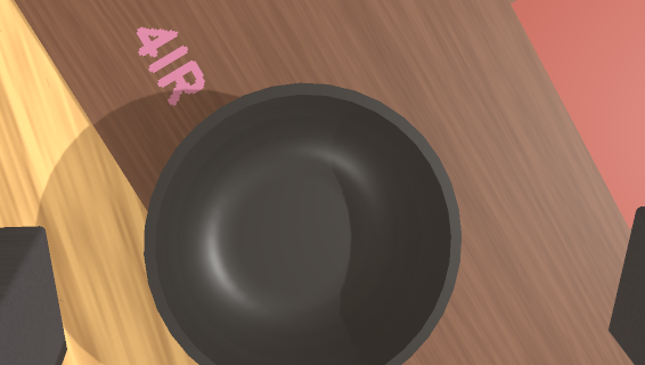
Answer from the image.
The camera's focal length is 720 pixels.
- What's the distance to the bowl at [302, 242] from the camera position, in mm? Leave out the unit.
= 212
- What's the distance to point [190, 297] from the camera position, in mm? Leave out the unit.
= 197
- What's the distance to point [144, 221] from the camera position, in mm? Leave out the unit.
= 208
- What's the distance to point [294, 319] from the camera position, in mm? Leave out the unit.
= 211
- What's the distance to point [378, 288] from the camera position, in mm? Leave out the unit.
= 213
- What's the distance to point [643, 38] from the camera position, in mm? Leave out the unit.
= 231
